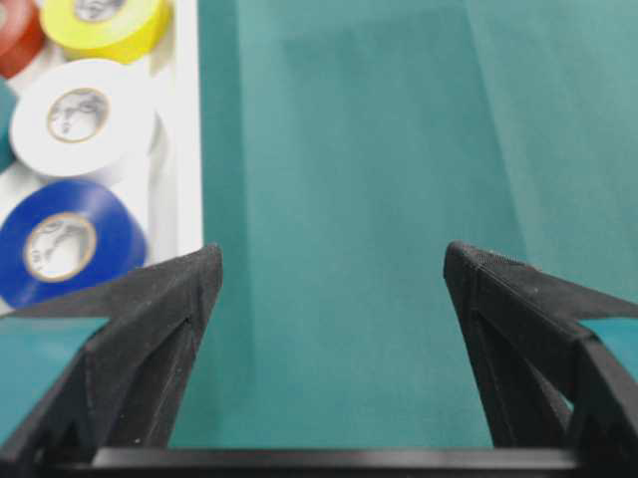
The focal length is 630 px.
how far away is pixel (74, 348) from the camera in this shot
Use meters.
about 0.095 m

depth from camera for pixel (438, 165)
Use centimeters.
about 33.0 cm

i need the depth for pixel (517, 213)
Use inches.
about 12.3 in

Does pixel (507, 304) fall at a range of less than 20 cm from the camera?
yes

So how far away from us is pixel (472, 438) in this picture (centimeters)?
about 27.1 cm

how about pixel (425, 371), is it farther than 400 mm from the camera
no

